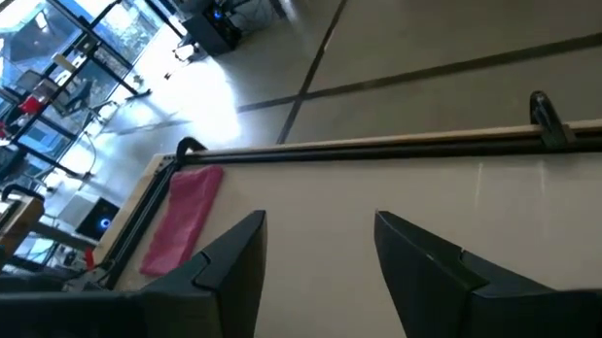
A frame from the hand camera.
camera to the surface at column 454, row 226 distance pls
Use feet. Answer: 1.2
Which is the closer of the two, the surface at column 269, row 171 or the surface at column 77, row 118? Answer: surface at column 269, row 171
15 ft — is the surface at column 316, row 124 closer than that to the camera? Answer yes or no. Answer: yes
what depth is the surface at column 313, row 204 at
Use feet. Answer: 1.6
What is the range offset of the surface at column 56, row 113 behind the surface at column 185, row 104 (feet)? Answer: 1.9
